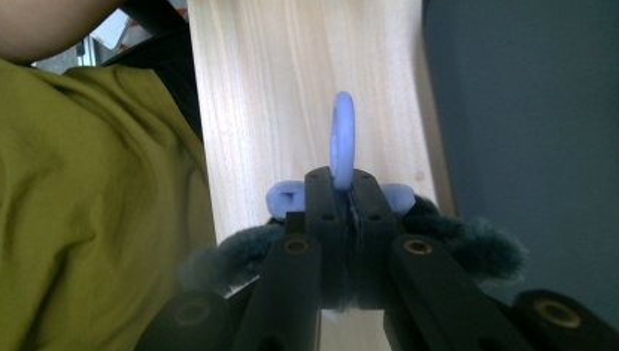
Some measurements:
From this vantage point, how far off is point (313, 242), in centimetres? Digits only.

7.0

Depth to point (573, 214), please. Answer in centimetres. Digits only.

17.7

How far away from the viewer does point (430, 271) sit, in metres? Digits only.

0.063

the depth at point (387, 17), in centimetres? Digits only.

21.1

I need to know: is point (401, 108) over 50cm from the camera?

no

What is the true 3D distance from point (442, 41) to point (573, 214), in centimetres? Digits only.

12.3

